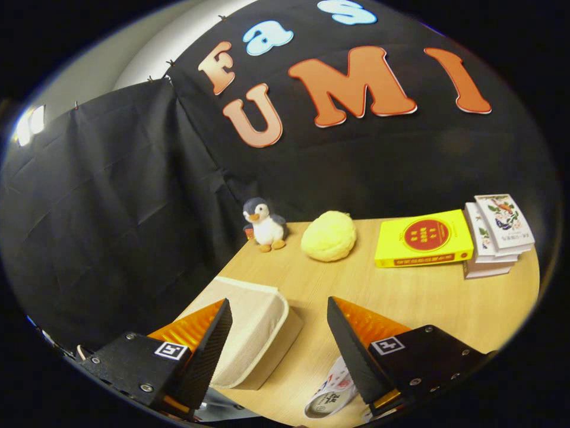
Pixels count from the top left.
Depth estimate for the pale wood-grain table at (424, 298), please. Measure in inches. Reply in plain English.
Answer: The camera is separated from the pale wood-grain table at (424, 298) by 12.5 inches.
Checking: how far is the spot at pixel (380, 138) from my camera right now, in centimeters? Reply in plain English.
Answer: The depth of the spot at pixel (380, 138) is 56.7 centimeters.
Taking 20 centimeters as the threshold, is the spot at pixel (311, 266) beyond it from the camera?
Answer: Yep
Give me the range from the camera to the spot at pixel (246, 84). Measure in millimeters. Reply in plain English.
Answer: The camera is separated from the spot at pixel (246, 84) by 672 millimeters.
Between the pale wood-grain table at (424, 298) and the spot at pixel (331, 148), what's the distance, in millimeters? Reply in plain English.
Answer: A straight line from the pale wood-grain table at (424, 298) to the spot at pixel (331, 148) would be 645 millimeters long.
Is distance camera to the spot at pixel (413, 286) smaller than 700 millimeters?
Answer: Yep
